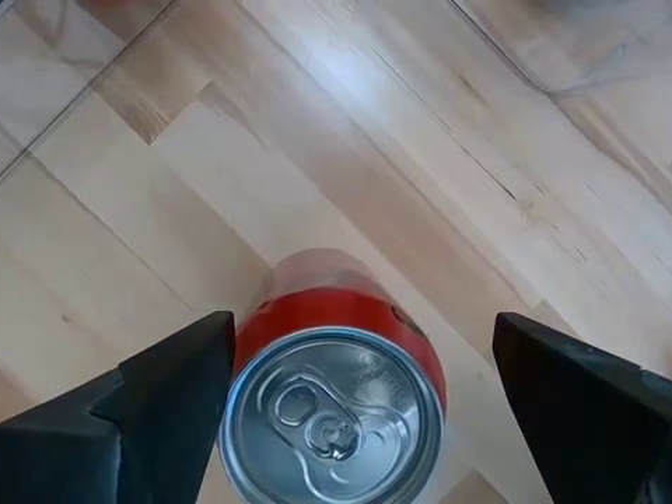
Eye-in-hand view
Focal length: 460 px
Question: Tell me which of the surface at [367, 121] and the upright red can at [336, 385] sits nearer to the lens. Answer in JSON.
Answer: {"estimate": "upright red can at [336, 385]"}

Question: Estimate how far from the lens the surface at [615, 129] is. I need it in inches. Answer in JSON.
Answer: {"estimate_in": 8.8}

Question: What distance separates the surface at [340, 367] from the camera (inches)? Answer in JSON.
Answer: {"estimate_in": 4.2}

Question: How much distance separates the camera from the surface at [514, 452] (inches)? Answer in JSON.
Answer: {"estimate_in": 9.5}

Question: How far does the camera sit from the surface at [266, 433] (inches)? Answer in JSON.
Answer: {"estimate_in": 4.2}

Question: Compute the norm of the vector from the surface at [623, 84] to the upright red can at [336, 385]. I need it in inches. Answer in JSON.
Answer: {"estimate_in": 8.3}

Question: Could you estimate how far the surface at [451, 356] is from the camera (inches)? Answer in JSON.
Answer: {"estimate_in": 9.2}

